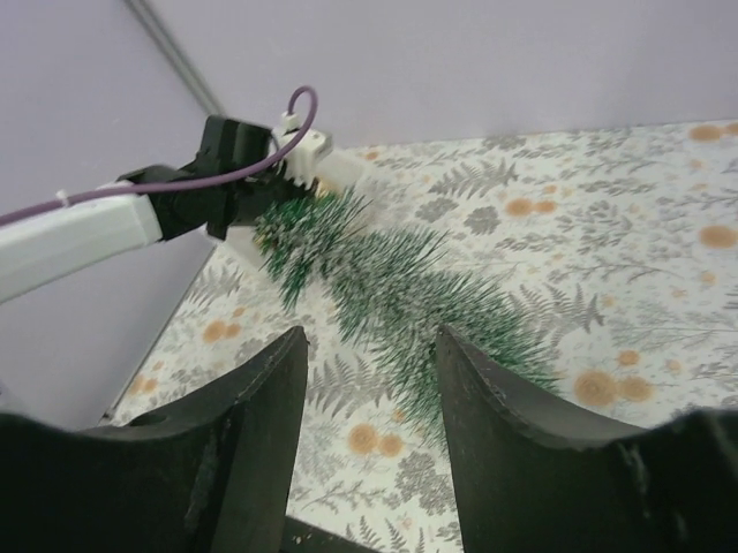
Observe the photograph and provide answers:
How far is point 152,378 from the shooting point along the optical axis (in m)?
0.790

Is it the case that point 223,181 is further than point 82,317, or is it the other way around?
point 82,317

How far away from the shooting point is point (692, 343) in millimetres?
512

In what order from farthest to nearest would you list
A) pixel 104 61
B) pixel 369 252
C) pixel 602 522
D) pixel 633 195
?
pixel 104 61
pixel 633 195
pixel 369 252
pixel 602 522

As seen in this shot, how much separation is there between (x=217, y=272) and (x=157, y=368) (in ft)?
0.694

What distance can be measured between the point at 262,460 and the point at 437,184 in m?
0.771

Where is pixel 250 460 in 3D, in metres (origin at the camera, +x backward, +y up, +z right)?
(-0.084, -0.033, -0.023)

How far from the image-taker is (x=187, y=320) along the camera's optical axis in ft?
2.776

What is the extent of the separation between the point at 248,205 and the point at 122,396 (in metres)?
0.508

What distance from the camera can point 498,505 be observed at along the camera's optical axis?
0.076 metres

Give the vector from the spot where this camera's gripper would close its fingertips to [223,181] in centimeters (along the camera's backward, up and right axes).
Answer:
(-31.3, 12.2, -15.3)

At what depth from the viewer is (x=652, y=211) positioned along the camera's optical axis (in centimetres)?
63.1

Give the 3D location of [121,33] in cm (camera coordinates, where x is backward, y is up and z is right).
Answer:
(-81.8, 45.4, -46.1)

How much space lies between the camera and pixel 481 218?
73.7 centimetres

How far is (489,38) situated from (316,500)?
27.88 inches

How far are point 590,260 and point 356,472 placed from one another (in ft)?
1.385

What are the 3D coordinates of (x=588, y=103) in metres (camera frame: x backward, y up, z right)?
(-0.728, 0.290, 0.350)

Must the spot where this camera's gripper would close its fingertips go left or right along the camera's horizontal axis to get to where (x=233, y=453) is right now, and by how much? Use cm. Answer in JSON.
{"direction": "left", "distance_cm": 2.1}

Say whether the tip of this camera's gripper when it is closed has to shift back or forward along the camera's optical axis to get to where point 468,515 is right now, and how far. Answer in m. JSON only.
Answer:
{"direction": "back", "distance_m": 0.049}

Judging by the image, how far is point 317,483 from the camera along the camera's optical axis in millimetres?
574

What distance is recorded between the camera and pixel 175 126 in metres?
0.932

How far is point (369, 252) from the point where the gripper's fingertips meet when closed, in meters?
0.118

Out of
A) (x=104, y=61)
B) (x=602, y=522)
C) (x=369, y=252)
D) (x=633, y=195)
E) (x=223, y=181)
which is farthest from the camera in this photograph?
(x=104, y=61)

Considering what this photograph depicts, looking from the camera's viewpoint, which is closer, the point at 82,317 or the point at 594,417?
the point at 594,417

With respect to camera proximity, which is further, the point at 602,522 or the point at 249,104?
the point at 249,104

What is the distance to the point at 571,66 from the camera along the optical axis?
27.01 inches

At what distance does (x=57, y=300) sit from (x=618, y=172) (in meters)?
0.939
